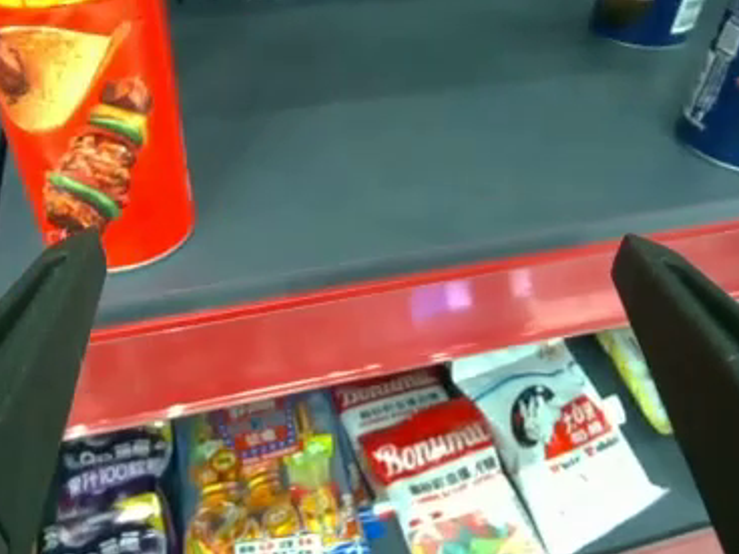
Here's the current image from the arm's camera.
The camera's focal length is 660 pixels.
Distance from pixel [205, 366] to pixel [107, 382] in cm?
3.7
Find the distance between pixel [631, 520] and pixel [239, 15]. [cm]
57.6
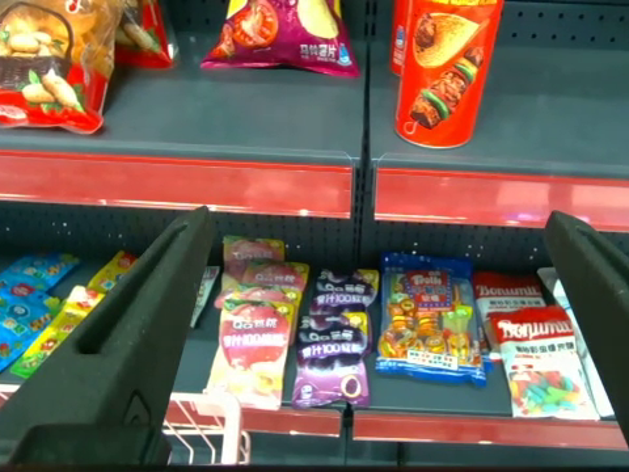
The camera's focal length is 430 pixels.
Distance from pixel [469, 164] to pixel [355, 104] in cm?
13.6
Find the distance between pixel [408, 293] and pixel [361, 247]. [cm]
13.0
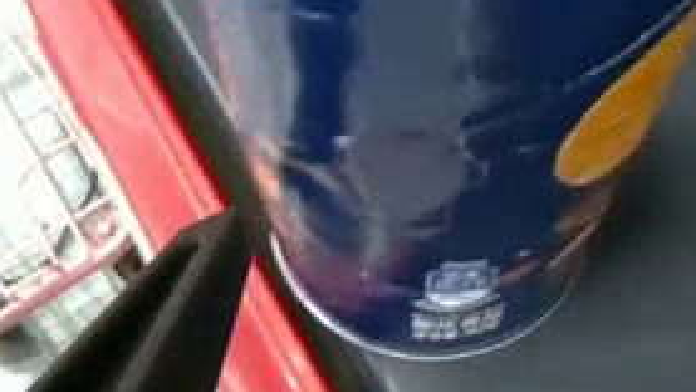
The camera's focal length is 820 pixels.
Distance from pixel [182, 209] to pixel [564, 237] in cm?
10.0
Find the distance between pixel [295, 139] and pixel [13, 76]. [cm]
131.9
